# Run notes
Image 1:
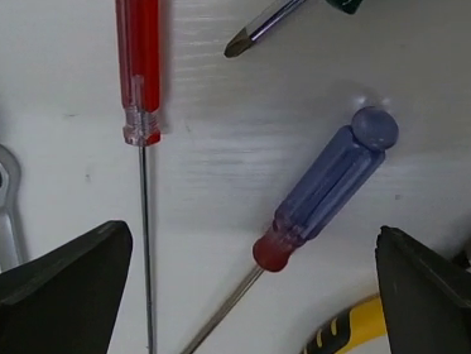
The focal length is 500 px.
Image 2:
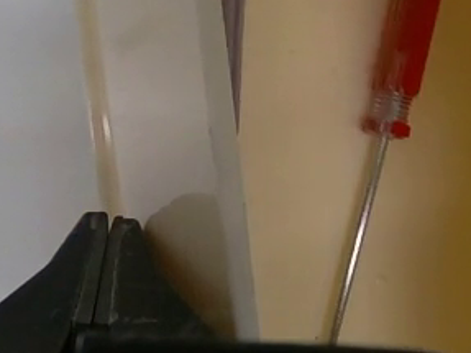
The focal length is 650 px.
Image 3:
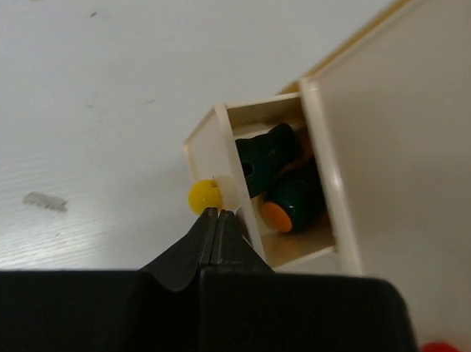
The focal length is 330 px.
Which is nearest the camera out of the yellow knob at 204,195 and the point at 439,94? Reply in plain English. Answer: The point at 439,94, I think.
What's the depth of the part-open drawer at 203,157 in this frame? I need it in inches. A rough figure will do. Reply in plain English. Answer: The part-open drawer at 203,157 sits about 7 in away.
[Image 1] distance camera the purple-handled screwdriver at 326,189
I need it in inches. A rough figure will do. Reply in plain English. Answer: It's 6 in away.
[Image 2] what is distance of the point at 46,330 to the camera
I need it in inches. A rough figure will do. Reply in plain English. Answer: About 3 in from the camera.
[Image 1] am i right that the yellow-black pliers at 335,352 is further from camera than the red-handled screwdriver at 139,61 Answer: Yes.
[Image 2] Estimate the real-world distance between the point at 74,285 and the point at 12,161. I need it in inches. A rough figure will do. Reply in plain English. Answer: I get 9 in.
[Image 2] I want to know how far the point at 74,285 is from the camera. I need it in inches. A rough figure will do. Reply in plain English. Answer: The point at 74,285 sits about 4 in away.
